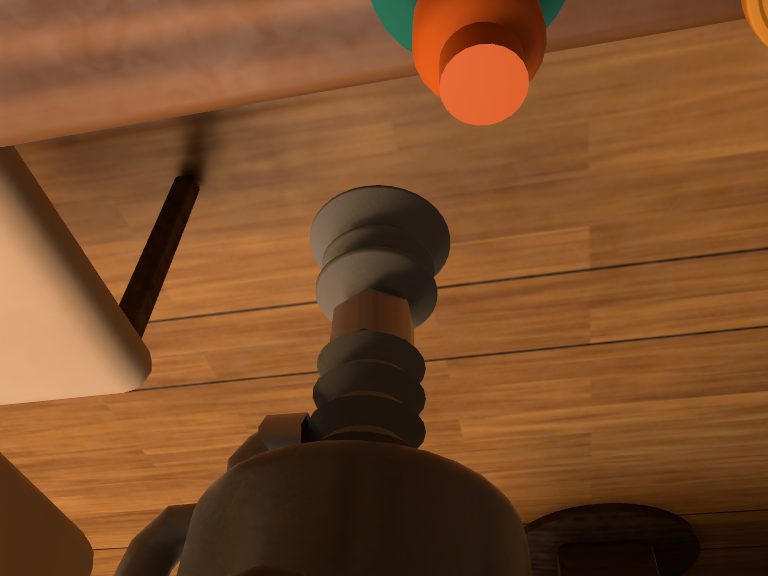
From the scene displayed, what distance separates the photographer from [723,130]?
133.6 centimetres

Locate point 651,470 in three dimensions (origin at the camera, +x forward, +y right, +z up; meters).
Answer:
(2.157, 0.823, -0.562)

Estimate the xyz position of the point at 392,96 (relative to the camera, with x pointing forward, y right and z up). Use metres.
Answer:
(1.317, 0.016, 0.360)

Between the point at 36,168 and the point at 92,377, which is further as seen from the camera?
the point at 36,168

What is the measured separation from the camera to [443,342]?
178.9 centimetres

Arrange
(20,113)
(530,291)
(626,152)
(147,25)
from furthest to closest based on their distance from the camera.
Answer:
1. (530,291)
2. (626,152)
3. (20,113)
4. (147,25)

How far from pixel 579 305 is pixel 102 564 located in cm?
221.3

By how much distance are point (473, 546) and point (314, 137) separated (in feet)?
4.479

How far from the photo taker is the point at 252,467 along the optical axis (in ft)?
0.238

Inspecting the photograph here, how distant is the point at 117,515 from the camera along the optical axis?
2.504 m

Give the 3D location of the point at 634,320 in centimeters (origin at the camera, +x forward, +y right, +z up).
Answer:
(170.4, 60.9, -7.9)

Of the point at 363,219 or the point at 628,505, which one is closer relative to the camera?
the point at 363,219

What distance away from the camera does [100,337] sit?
102.1 cm

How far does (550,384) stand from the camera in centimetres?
188.8

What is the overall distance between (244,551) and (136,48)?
417mm

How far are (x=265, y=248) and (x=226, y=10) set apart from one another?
3.955 feet

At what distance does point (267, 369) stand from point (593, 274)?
2.896 ft

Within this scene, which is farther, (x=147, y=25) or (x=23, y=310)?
(x=23, y=310)

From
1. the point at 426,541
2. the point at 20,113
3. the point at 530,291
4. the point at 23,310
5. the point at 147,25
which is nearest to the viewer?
the point at 426,541

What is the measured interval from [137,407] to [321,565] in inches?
83.85

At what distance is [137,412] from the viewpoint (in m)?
2.060

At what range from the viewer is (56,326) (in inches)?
39.13

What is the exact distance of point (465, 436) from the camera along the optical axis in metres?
2.073
